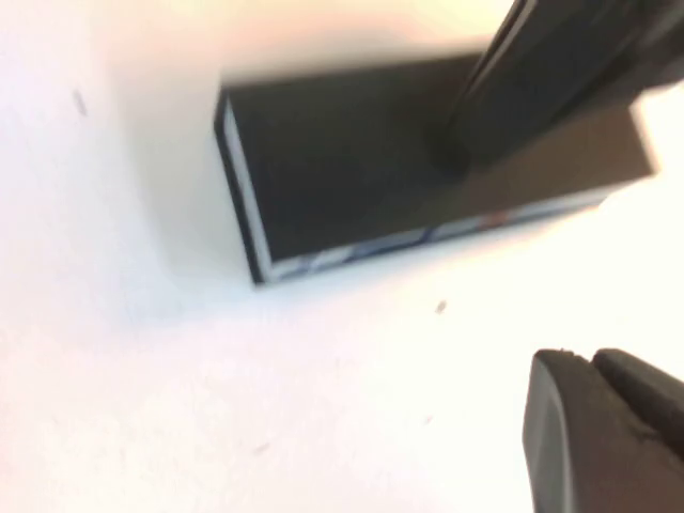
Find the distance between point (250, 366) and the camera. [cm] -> Approximately 26.7 centimetres.
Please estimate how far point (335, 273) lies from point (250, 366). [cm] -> The distance is about 5.5 centimetres.
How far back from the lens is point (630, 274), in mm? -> The camera is 321 millimetres from point (630, 274).
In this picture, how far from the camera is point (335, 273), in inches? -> Close to 11.2 inches.
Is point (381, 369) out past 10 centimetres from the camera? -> yes
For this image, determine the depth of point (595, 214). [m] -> About 0.324 metres from the camera.
